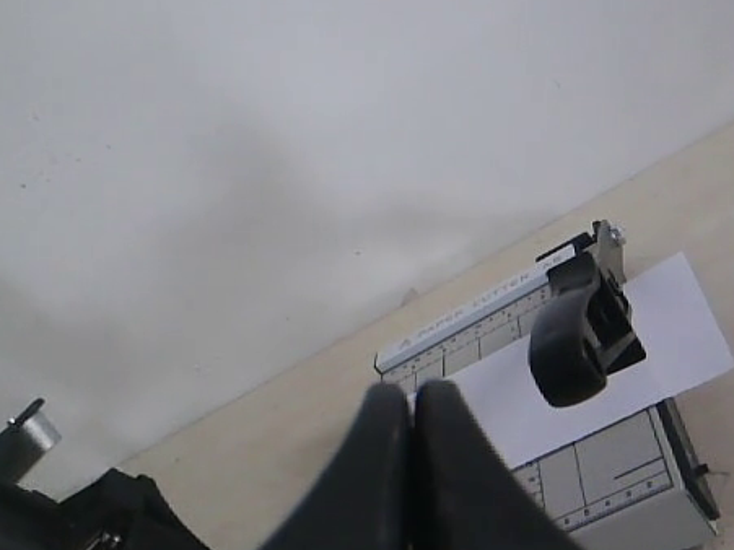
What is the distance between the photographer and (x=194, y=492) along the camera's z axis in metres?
0.700

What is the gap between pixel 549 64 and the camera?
599mm

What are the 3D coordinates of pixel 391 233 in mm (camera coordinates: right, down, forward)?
(21, -36, 687)

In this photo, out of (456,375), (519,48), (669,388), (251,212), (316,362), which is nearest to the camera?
(669,388)

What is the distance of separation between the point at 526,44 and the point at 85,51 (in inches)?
13.43

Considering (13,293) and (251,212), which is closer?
(251,212)

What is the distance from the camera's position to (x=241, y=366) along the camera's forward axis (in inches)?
30.48

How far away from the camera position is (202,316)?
749 mm

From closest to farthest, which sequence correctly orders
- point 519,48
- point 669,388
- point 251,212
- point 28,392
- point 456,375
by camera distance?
point 669,388 < point 456,375 < point 519,48 < point 251,212 < point 28,392

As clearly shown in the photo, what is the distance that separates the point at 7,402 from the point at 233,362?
233 mm

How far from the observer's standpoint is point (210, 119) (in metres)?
0.650

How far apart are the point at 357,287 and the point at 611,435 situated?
366 millimetres

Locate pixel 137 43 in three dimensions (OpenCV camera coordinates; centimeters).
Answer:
(-17.7, -17.9, 62.4)

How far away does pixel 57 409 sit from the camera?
0.820 meters

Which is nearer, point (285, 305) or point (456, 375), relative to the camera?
point (456, 375)

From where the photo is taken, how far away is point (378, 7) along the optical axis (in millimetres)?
590

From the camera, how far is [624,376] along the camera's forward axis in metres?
0.403

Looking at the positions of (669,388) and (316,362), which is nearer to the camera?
(669,388)

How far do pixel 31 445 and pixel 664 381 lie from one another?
317mm

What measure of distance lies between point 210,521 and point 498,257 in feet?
1.015

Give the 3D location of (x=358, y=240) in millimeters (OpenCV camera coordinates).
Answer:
(-7, -30, 693)

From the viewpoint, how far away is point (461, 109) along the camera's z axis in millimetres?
625

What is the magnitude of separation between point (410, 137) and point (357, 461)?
0.565 meters
